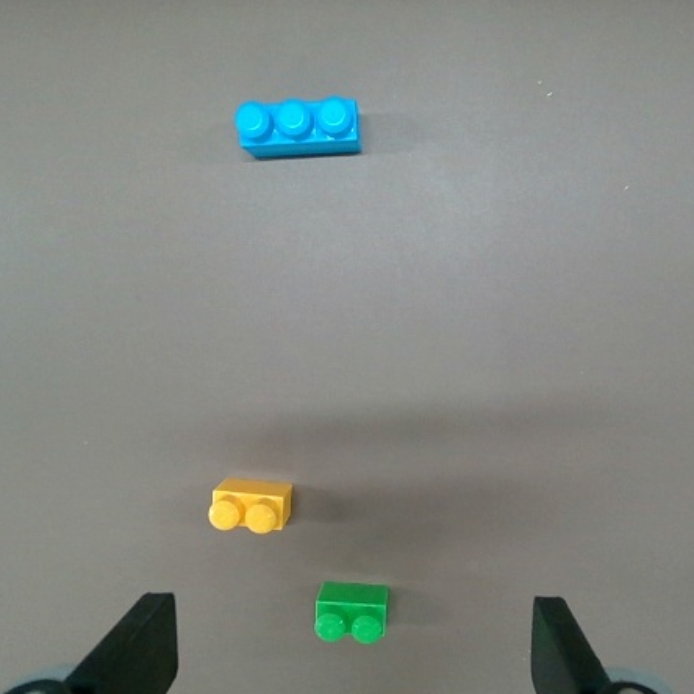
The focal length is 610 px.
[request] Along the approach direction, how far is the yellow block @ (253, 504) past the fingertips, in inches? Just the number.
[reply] 14
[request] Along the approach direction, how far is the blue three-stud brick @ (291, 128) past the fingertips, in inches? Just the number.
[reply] 12
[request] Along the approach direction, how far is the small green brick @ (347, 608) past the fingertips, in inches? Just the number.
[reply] 14
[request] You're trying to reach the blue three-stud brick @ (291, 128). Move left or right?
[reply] left
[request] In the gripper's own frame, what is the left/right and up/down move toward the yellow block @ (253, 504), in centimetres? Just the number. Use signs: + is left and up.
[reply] (11, -7)
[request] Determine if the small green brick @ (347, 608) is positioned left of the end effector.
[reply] Yes
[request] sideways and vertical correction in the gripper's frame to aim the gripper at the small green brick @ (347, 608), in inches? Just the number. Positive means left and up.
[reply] (1, -7)
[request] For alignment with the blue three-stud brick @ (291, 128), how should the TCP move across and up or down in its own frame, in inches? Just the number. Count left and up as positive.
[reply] (3, 9)
